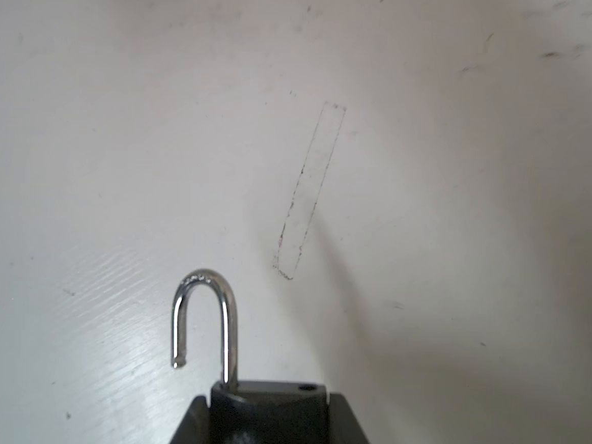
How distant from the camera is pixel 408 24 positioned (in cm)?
19.6

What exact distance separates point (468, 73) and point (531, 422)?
0.16 metres

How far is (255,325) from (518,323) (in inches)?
4.64

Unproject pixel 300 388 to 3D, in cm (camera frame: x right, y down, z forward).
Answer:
(0.1, 4.3, 9.5)

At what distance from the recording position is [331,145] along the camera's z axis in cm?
18.2

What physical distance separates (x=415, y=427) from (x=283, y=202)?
0.365 feet

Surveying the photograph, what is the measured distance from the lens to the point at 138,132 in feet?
0.62

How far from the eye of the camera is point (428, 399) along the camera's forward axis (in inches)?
6.09

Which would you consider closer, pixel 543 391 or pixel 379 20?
pixel 543 391

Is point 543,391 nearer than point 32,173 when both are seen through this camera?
Yes

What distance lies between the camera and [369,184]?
0.18 meters

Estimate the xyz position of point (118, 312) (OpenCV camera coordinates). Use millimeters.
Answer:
(-90, 43, 167)

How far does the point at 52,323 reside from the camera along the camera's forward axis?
16.7 centimetres

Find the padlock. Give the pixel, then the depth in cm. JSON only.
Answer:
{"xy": [269, 431], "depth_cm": 8.5}

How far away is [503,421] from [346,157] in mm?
129

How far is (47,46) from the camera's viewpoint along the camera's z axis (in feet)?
0.67

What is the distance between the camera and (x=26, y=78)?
20.0cm
